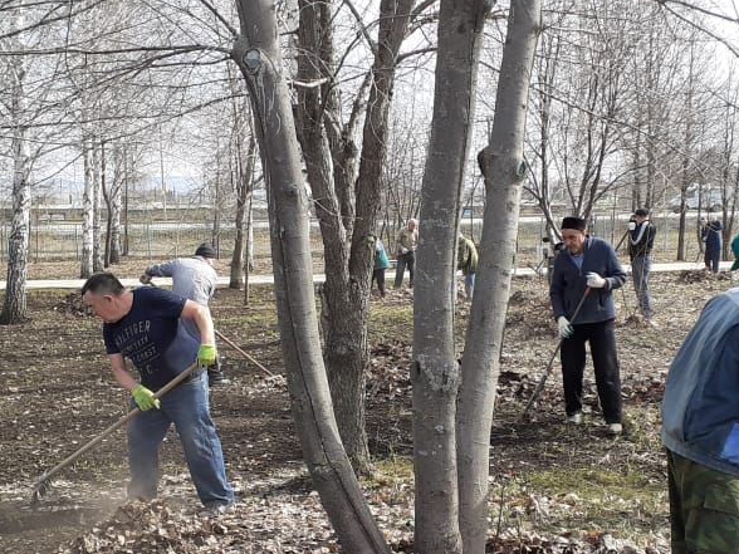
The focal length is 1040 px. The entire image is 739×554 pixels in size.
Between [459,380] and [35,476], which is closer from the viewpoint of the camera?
[459,380]

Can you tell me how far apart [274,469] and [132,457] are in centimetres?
121

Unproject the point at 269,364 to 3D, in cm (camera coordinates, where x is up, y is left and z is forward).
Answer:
(-110, 124, 1288)

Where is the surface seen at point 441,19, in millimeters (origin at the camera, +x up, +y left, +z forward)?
(862, -243, 3549)

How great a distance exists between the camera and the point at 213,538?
5.64 metres

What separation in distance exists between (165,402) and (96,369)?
6492 mm

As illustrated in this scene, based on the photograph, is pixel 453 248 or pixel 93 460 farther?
pixel 93 460

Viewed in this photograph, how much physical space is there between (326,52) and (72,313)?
13535mm

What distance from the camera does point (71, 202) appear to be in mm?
51089

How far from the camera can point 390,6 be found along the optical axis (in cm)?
663

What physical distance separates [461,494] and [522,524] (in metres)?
2.25

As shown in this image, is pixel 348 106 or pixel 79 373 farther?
pixel 79 373

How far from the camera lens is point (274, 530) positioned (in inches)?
229

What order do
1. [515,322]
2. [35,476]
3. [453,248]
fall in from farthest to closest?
[515,322] > [35,476] > [453,248]

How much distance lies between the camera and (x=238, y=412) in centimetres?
961

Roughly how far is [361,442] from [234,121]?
412 inches

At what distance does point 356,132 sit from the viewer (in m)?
7.00

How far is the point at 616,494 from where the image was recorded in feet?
21.5

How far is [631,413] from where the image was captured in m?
8.92

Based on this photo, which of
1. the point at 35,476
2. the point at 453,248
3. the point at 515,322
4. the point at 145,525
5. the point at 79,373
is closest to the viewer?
the point at 453,248

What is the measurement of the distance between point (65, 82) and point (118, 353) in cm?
170

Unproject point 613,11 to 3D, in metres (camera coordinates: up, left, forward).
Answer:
(1.76, -1.63, 7.04)

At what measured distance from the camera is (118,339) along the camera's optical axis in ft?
21.0
